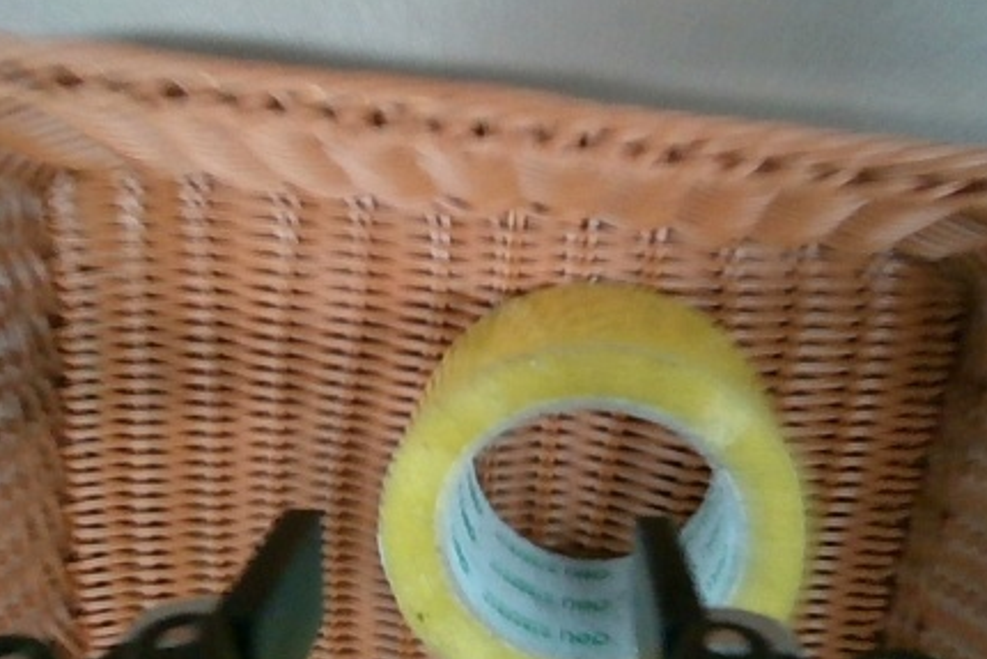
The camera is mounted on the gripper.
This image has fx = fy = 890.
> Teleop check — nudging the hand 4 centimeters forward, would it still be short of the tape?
Yes.
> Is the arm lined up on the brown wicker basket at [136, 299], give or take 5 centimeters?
No.
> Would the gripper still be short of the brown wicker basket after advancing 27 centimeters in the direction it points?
No.
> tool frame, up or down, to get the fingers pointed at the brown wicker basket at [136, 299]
Up.
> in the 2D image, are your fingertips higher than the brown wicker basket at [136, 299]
No.
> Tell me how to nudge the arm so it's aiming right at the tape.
Right: 0.9 centimeters; down: 4.7 centimeters.
